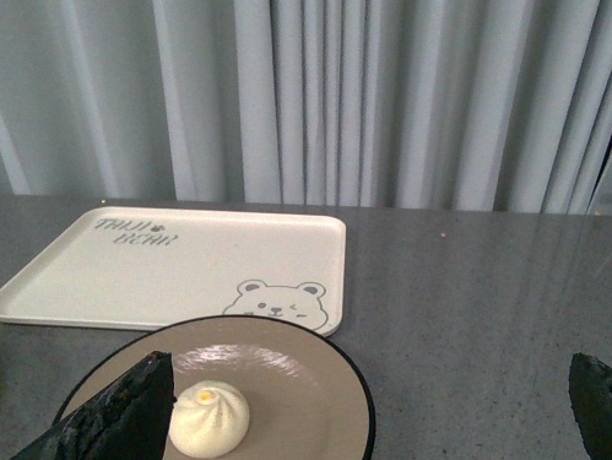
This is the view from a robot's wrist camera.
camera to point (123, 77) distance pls 710 mm.
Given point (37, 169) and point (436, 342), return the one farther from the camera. Point (37, 169).
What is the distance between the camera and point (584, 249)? 643 mm.
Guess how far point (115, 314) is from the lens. 507 mm.
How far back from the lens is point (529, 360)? 443 mm.
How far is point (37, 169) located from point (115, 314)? 397 mm.
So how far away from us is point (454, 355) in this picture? 450 mm.
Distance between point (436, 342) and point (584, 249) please 317 mm.
